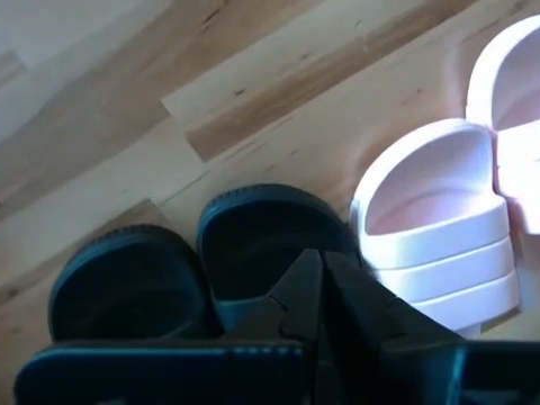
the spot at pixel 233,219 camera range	213 millimeters.
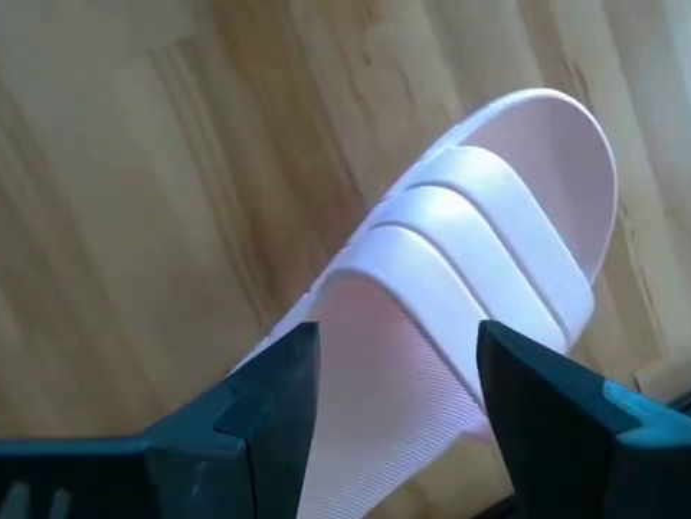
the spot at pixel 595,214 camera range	203 millimeters.
